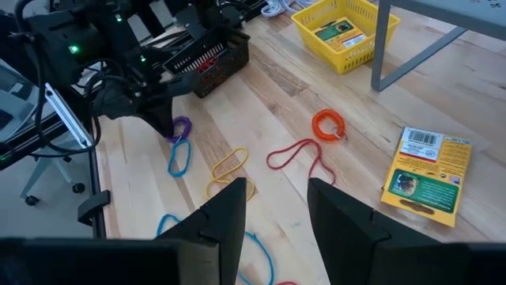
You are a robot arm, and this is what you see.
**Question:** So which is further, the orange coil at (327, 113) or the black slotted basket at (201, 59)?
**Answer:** I think the black slotted basket.

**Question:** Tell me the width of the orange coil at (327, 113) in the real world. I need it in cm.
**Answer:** It's about 4.6 centimeters across.

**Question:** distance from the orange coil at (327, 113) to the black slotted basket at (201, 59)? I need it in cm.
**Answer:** It's about 31.4 centimeters.

